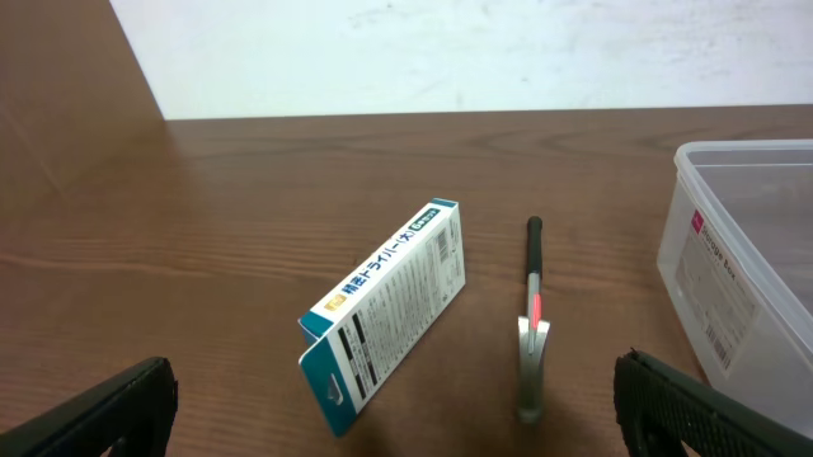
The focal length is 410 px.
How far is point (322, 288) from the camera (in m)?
0.34
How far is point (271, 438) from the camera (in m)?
0.25
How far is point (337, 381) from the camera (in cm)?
22.3
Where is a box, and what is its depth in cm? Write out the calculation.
Position in the image: (388, 311)
Edge pixels: (312, 389), (458, 208)
Size in the image = sqrt((458 - 312)^2 + (389 - 208)^2) = 233 px
Physical size ≈ 14.5 cm
Depth = focal length * physical size / size in the image = 410 * 14.5 / 233 = 25.5 cm
